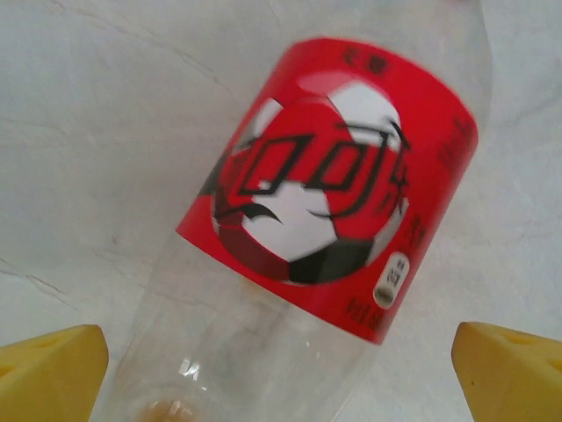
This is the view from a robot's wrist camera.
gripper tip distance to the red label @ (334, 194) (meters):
0.04
